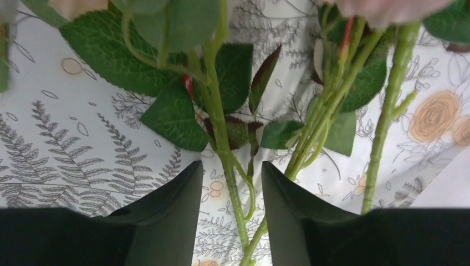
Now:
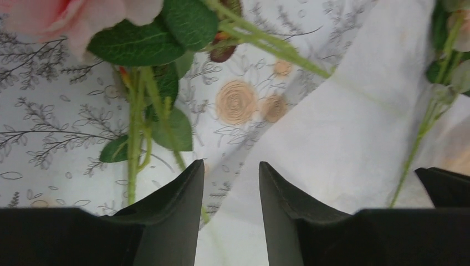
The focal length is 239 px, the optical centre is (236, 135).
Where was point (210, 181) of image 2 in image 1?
[369, 196]
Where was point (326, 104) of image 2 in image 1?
out of view
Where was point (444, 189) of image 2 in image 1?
out of view
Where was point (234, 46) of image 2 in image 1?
[467, 48]
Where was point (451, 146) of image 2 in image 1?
out of view
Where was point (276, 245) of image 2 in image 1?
on the gripper
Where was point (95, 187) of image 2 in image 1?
hidden
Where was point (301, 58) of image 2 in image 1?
out of view
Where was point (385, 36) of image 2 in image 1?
out of view
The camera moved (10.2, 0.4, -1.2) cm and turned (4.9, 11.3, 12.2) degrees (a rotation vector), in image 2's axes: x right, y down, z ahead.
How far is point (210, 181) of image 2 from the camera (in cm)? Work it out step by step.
Match in image 1: (369, 196)
Lens distortion: small
With the camera's turn undone = (369, 196) rotated by (-4.9, -11.3, -12.2) degrees = (326, 189)
Parallax in x = 326 - 210 = 116 px
Pixels from centre = 326 - 236 = 90 px
Depth = (focal length * move right - pixels from centre * move ahead) / parallax = (239 * 10.2 - 90 * (-1.2)) / 116 = (2437.8 - (-108)) / 116 = 2545.8 / 116 = 21.9 cm
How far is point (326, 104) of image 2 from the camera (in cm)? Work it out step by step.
Match in image 1: out of view, so can't triangulate
Estimated depth: about 25.2 cm
